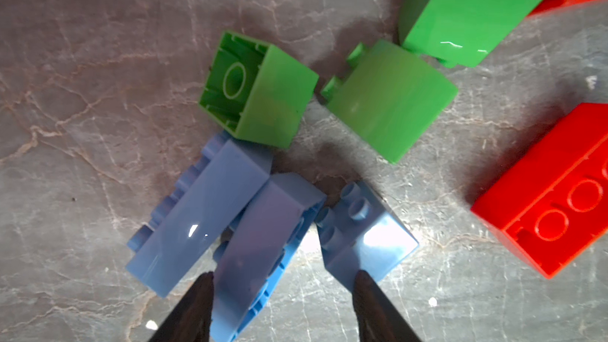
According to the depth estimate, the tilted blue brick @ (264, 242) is 9 cm from the camera.
